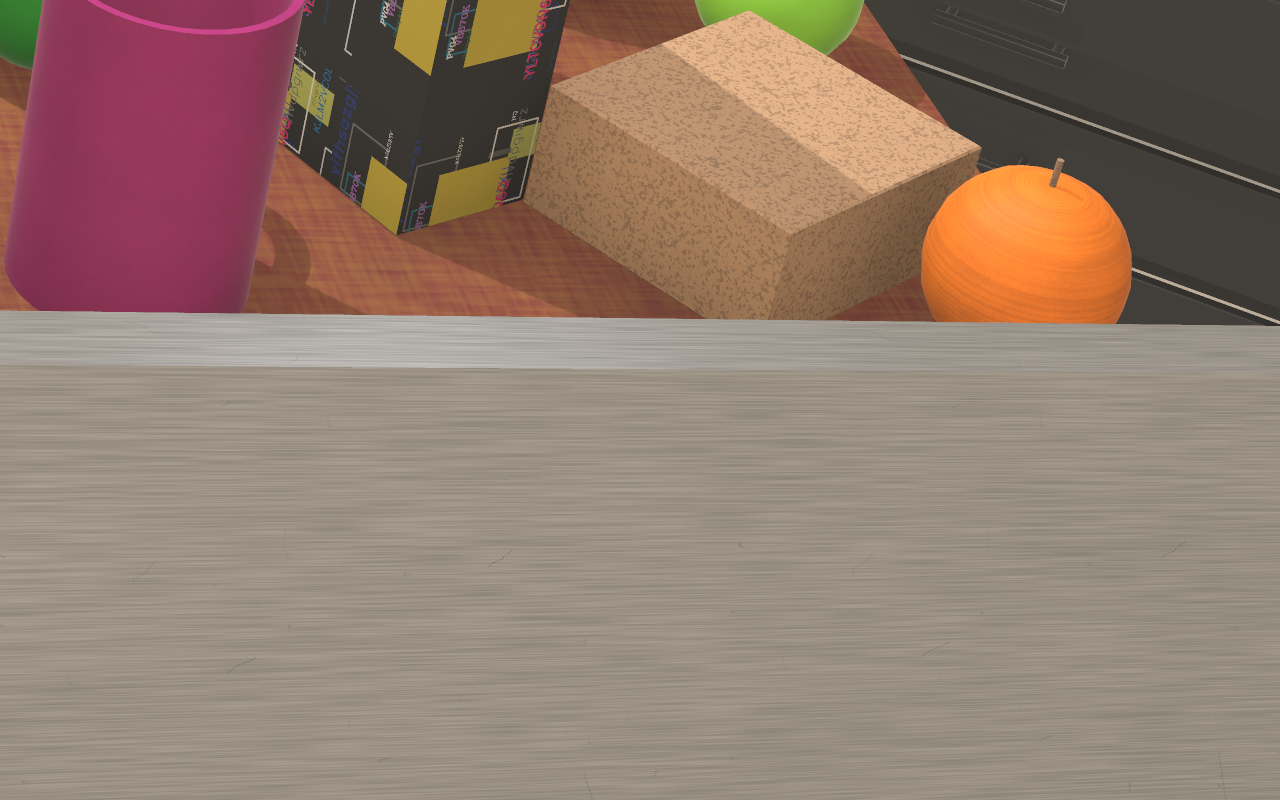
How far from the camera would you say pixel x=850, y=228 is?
1.30 metres
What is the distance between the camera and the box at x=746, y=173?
1.29 metres
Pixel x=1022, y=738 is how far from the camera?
0.95 metres
